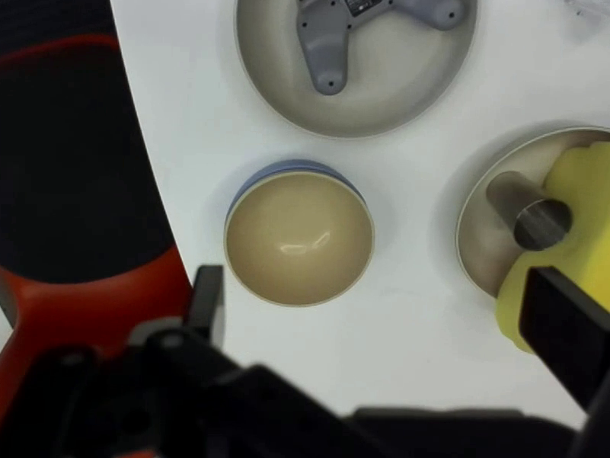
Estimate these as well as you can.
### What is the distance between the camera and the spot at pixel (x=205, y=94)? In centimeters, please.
56.9 cm

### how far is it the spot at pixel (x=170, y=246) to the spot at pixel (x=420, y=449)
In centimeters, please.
97.6 cm

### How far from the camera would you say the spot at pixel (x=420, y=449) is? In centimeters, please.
8.9 cm

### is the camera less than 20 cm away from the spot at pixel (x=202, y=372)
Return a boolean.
True

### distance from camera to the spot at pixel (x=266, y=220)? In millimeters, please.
607 mm

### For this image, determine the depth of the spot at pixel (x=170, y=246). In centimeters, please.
102.7 cm

